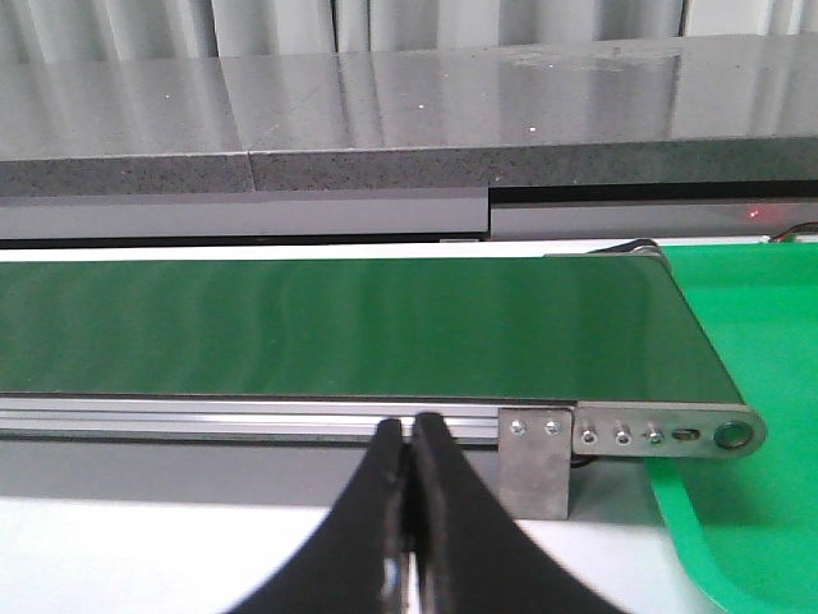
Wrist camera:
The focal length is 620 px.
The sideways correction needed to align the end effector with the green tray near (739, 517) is 6.2 in to the right.
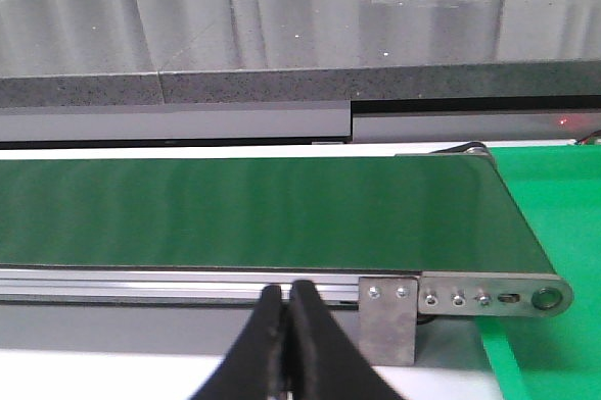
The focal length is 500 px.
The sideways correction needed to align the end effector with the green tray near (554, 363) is 6.2 in to the right.
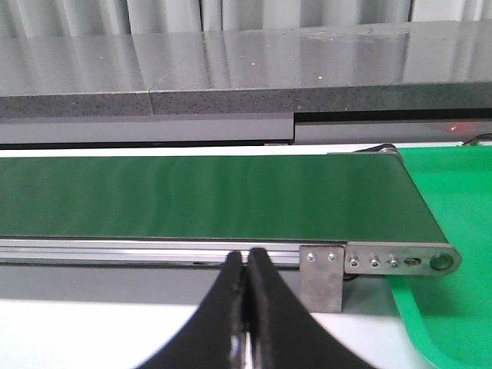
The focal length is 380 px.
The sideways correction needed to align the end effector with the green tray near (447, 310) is 6.2 in to the right.
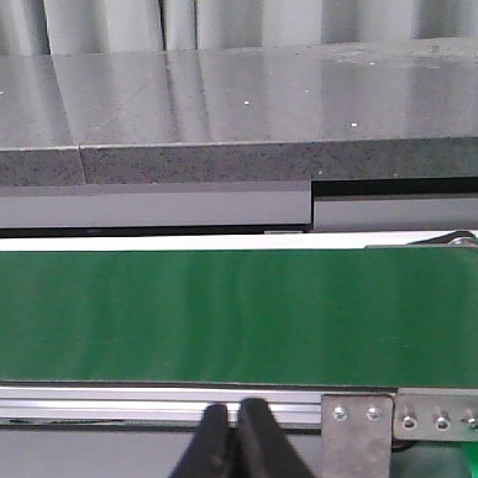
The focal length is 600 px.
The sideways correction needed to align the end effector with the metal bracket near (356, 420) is 2.2 in to the right.
